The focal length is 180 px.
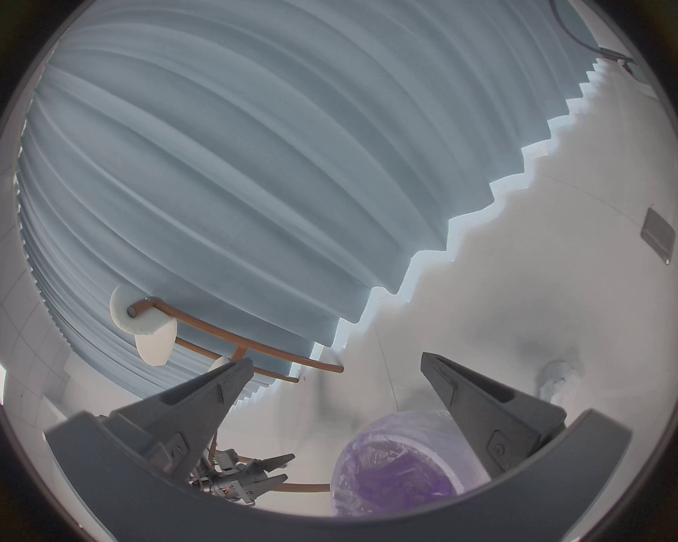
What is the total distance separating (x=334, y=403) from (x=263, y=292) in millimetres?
477

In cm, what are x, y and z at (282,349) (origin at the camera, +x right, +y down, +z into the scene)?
(-26.1, 36.0, 79.2)

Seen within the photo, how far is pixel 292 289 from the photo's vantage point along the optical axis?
0.544 meters

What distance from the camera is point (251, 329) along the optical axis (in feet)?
2.359

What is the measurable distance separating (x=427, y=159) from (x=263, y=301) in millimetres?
650

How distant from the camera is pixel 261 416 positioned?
89.4 cm

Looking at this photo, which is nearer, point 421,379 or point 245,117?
point 245,117

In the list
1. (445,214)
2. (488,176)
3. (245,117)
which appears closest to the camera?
(245,117)

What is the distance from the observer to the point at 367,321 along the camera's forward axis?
69.6cm

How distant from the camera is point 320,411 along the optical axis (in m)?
0.609

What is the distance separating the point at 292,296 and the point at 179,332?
0.510m

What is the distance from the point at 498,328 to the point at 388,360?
32.2 cm

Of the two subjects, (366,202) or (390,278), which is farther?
(390,278)

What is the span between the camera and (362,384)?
0.550 m

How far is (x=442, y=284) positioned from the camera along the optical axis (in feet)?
1.633

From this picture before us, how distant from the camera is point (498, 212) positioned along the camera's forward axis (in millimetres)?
421

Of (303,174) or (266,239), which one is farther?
(266,239)

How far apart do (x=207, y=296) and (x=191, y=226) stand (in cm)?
34.0

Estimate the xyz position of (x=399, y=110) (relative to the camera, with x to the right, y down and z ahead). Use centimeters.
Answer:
(13.6, -36.2, 32.1)

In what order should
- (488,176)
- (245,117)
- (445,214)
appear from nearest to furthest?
(245,117) → (488,176) → (445,214)

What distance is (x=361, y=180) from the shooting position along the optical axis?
432mm

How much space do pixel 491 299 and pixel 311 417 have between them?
0.757 meters

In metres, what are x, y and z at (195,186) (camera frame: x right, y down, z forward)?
(-0.378, -0.223, 0.384)
